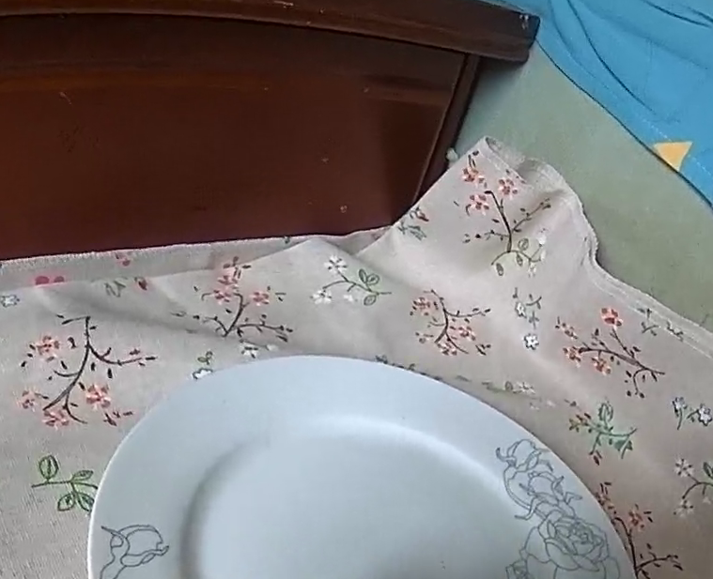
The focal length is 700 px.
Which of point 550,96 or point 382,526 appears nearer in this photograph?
point 382,526

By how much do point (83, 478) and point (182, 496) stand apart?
0.038 meters

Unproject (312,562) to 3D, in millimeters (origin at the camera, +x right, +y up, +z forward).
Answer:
(-15, -91, 222)

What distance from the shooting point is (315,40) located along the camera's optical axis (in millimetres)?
315

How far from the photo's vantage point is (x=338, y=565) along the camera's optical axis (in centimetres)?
22.5

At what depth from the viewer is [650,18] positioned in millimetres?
306

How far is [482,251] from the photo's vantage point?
1.260ft

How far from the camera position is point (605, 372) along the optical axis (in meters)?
0.339

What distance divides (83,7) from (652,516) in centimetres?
33.0

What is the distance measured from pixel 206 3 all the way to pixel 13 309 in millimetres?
149

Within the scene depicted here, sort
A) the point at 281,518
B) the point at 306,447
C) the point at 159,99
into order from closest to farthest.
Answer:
the point at 281,518 → the point at 306,447 → the point at 159,99

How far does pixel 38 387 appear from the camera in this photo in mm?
254

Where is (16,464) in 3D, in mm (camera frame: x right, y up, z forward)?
(-121, -58, 222)

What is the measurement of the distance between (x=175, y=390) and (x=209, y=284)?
0.330 ft

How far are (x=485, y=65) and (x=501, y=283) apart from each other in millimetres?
132

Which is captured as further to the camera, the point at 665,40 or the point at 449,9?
the point at 449,9

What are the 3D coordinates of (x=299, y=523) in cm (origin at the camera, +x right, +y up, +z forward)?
(-2.0, -8.1, 23.5)

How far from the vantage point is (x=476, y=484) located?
0.910 ft

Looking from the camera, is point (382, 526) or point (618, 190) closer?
point (382, 526)

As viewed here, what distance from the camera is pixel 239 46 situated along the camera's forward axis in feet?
0.971

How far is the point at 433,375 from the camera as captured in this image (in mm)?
339

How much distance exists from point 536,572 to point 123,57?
26.4 centimetres

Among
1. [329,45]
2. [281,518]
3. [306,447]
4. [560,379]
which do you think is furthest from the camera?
[560,379]
